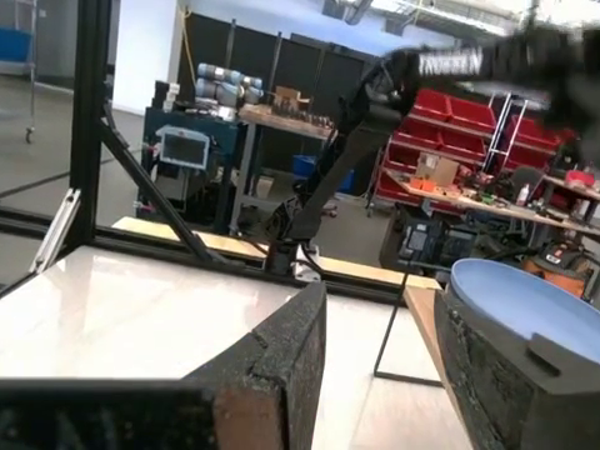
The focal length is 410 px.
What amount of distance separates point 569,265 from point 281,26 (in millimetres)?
3645

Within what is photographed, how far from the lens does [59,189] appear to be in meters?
3.125

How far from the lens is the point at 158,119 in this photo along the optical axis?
2538mm

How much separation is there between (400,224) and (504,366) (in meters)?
2.958

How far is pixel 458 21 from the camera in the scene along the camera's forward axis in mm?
4247

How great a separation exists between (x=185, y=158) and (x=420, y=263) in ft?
5.624

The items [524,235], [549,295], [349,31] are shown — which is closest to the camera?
[549,295]

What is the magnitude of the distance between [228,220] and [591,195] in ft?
9.787

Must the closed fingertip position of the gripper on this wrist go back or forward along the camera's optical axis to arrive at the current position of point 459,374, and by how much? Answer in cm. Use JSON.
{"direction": "back", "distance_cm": 2.3}

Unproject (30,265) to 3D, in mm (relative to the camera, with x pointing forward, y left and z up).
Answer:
(659, 415, -63)

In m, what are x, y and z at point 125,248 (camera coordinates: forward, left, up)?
(0.737, 0.304, -0.041)

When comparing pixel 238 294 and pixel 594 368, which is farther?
pixel 238 294

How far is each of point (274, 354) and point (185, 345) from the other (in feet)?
1.691

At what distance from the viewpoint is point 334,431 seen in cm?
44.9

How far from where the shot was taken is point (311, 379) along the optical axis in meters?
0.082

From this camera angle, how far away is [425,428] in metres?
0.479

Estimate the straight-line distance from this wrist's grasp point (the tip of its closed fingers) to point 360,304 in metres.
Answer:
0.656

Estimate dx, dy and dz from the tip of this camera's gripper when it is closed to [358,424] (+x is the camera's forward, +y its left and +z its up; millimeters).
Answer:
(359, -48, -215)

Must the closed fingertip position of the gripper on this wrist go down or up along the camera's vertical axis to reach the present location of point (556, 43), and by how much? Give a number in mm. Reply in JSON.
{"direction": "up", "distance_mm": 181}

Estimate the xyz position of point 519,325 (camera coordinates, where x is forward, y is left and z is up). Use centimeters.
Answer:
(39.0, -22.2, -10.2)

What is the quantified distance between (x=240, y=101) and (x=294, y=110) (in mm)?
407

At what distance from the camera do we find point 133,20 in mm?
4410

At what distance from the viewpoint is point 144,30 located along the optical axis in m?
4.419

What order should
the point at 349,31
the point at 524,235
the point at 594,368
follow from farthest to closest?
1. the point at 349,31
2. the point at 524,235
3. the point at 594,368

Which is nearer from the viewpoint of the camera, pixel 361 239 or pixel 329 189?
pixel 329 189

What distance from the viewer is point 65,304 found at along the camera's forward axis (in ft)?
1.878

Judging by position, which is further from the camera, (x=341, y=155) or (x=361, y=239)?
(x=361, y=239)
